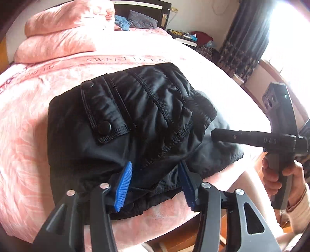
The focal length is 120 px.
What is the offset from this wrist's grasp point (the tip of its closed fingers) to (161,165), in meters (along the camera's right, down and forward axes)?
(0.010, 0.010, 0.019)

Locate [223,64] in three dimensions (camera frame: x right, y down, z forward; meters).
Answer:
(1.433, -1.371, 1.846)

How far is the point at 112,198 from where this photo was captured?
0.207ft

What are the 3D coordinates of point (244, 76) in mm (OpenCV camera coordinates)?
(1651, -982, 1527)

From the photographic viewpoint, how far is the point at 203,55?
177.8cm

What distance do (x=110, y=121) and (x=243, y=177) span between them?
1.318 ft

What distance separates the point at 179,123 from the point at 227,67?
8.291ft

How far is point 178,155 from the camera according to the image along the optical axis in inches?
6.02

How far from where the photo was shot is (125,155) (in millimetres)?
145

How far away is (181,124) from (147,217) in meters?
0.16

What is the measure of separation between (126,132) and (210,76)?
2.051ft

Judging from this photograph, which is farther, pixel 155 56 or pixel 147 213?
pixel 155 56

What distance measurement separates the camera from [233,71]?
5.572 feet

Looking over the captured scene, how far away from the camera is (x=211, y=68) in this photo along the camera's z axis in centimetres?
68.6

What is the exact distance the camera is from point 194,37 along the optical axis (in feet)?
4.64

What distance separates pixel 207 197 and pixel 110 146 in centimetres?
12.3

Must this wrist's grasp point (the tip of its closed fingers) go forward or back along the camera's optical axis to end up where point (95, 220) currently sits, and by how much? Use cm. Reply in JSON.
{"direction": "back", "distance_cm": 9.0}

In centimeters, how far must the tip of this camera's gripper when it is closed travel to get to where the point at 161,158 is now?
2.1

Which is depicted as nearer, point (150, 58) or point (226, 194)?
point (226, 194)

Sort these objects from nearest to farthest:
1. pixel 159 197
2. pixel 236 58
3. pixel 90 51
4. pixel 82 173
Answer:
1. pixel 82 173
2. pixel 159 197
3. pixel 90 51
4. pixel 236 58

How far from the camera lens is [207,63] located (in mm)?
735

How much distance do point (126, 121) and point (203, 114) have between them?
0.11m

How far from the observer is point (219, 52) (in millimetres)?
1830

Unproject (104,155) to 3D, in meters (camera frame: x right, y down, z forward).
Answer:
(-0.061, 0.031, 0.135)

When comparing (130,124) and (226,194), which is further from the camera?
(130,124)

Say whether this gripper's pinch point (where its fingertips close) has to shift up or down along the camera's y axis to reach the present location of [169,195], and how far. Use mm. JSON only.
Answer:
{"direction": "down", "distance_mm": 71}

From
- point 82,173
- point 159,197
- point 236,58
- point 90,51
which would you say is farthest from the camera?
point 236,58
